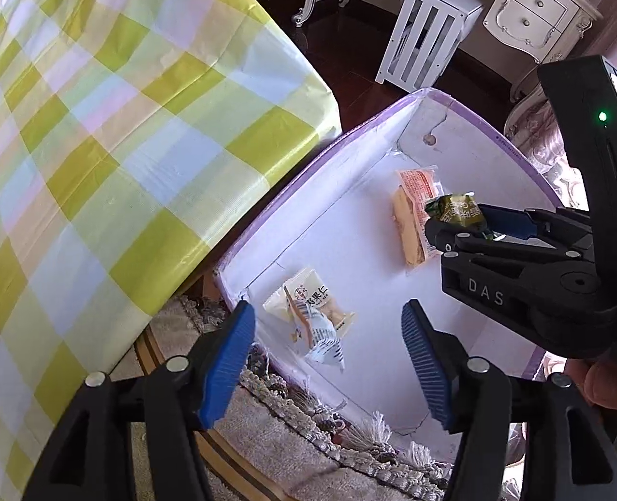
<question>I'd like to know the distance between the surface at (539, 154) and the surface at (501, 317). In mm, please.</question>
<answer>1125 millimetres.</answer>
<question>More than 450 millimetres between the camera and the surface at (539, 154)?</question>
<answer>Yes.</answer>
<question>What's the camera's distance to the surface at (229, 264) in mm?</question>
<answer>203 millimetres.</answer>
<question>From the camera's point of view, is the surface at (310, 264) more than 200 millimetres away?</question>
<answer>Yes.</answer>
